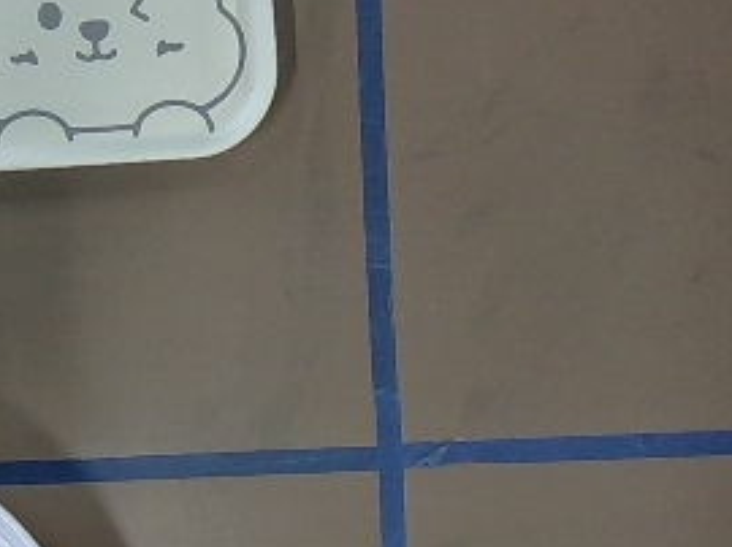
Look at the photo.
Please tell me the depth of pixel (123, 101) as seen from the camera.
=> 19.6 in
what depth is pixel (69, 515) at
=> 19.9 in
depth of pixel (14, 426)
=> 19.8 in
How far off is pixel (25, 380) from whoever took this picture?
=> 19.8 in
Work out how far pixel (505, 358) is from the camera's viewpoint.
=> 19.9 in
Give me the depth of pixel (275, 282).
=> 19.8 in
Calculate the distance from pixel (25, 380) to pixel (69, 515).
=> 2.3 in
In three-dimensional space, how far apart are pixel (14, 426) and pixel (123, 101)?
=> 5.4 in
